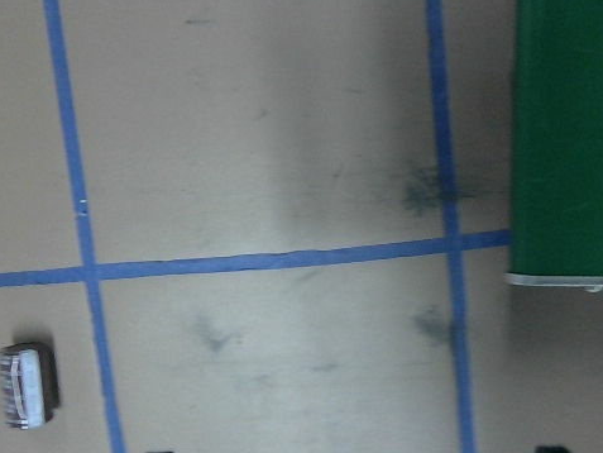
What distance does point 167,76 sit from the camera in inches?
15.01

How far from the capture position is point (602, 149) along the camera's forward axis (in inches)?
11.75

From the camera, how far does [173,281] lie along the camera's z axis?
15.50 inches

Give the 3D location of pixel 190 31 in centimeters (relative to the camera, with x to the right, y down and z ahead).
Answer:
(-7.1, -12.4, 37.8)

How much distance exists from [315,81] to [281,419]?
22.6 cm

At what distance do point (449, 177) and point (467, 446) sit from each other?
0.18 metres

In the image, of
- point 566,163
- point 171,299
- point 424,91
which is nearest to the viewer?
point 566,163

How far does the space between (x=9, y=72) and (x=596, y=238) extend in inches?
14.58

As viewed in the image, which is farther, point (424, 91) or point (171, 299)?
point (171, 299)

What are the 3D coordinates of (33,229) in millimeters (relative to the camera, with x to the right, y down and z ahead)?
(-181, 2, 398)

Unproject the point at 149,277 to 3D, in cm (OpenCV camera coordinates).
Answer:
(-10.2, 3.5, 39.5)

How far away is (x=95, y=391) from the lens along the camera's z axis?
405 millimetres

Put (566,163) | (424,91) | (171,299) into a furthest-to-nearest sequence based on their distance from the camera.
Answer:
(171,299)
(424,91)
(566,163)

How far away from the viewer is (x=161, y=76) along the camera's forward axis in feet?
1.25

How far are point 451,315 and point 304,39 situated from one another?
0.660 feet

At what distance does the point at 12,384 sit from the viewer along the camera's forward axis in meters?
0.38

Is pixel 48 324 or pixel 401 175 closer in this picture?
pixel 401 175

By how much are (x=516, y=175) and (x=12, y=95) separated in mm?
320

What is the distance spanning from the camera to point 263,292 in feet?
1.28

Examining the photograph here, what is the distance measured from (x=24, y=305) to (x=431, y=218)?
0.28 m

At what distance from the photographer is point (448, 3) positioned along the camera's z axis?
1.195ft

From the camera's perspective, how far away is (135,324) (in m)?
0.40
